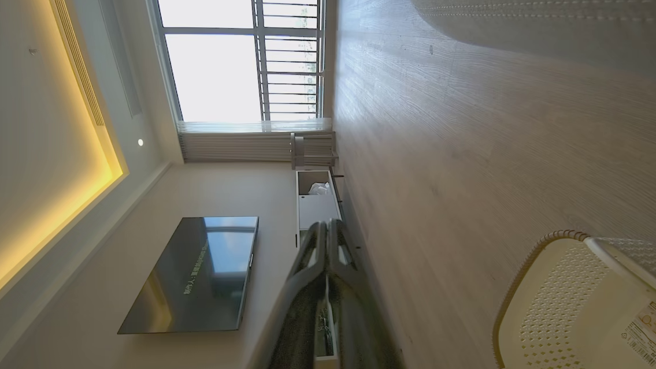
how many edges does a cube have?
a cube has 12 edges.
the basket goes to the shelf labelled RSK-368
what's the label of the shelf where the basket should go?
RSK-368
Compute the depth of the point at (249, 54) in camera coordinates. In m, please. No need to be exact.
Roughly 3.3 metres.
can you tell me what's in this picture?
it's a sideways view of a bright room with a wood-look floor, a big window, a tv on the wall, a pale perforated basket and dark gripper jaws in front.
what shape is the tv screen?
a rectangle
Please tell me whether the point at (89, 244) or the point at (637, 160) is farther from the camera.
The point at (89, 244).
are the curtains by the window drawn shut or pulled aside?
pulled aside
camera to the wall television seen at (193, 276) distance pls
In m, please. No need to be exact.
Roughly 2.1 metres.
